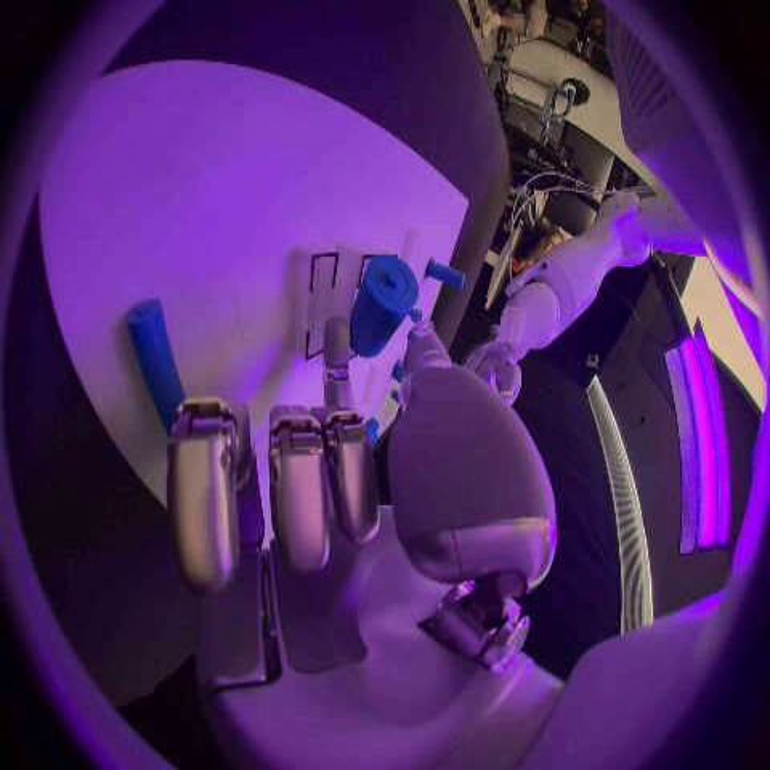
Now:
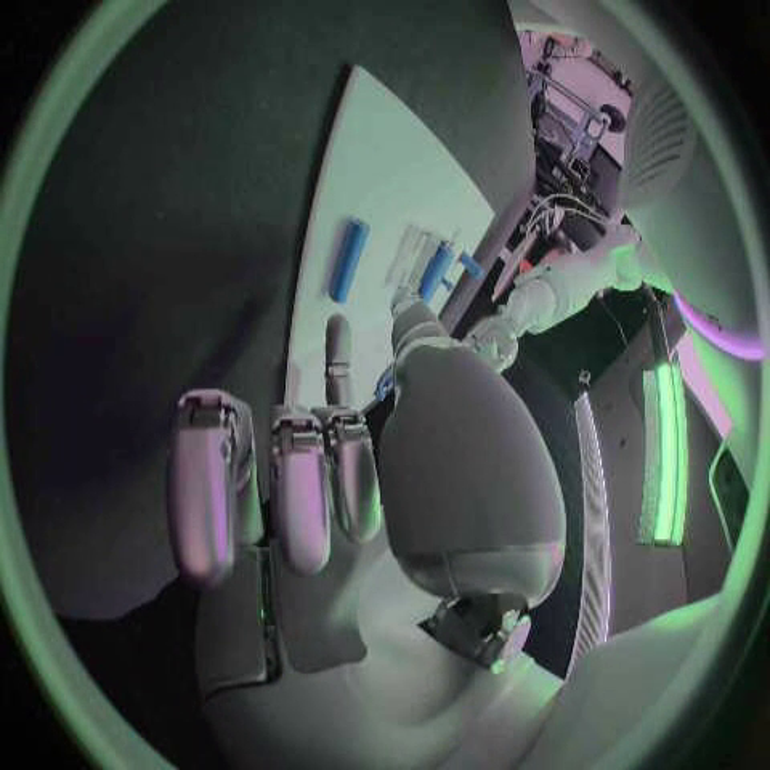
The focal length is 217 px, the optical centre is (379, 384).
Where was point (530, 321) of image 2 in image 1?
[532, 337]
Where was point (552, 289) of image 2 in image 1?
[552, 290]
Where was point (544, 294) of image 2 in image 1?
[544, 298]
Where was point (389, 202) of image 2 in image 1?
[237, 256]
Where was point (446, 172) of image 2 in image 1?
[357, 164]
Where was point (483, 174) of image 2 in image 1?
[435, 159]
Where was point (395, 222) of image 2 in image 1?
[270, 279]
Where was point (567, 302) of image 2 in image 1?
[571, 299]
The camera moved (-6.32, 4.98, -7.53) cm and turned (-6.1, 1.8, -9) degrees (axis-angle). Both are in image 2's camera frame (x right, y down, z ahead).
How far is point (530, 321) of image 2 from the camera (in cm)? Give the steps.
Same point in image 1: (532, 337)
Lens distortion: too large to triangulate
Depth ≈ 41.1 cm
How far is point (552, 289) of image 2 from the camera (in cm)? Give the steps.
Same point in image 1: (552, 290)
Lens distortion: too large to triangulate
Depth ≈ 37.6 cm
